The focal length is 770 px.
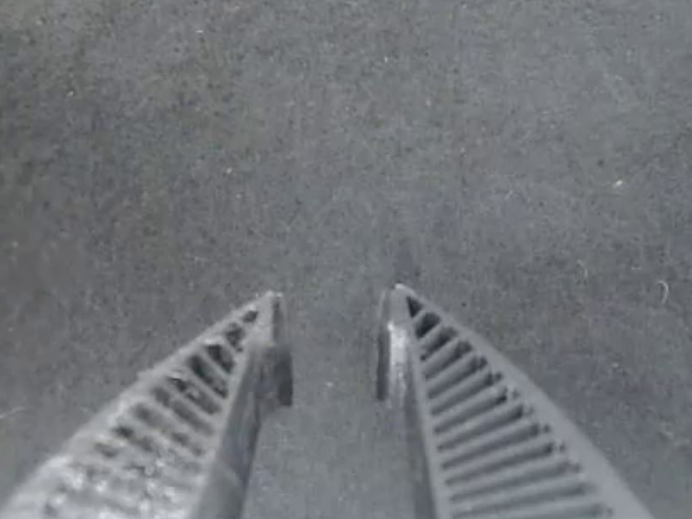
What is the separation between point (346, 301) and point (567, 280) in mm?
50

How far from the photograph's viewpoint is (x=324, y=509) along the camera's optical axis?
16.2 centimetres

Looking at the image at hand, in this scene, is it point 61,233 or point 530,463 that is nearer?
point 530,463

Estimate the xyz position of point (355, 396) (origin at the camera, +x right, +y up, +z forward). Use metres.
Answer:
(0.002, -0.029, 0.168)

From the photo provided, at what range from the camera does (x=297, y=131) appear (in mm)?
186

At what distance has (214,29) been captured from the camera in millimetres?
194

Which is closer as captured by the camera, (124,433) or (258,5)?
(124,433)

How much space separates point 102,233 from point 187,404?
0.085 meters

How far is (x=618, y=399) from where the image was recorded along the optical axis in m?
0.167

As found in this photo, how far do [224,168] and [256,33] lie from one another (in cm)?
3.8

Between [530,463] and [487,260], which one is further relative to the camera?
[487,260]

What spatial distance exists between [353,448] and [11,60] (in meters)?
0.127

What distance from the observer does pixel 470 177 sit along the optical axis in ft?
0.596

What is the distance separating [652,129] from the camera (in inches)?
7.26

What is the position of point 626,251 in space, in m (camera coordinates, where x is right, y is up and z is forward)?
(0.064, 0.002, 0.176)

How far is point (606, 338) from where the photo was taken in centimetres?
17.1

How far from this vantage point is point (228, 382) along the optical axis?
0.373 feet

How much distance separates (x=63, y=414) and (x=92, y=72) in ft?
0.274

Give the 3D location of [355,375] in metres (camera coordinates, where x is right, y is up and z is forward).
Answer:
(0.002, -0.025, 0.170)

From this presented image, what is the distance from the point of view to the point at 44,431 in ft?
0.548

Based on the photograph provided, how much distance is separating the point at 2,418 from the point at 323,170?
0.089 metres
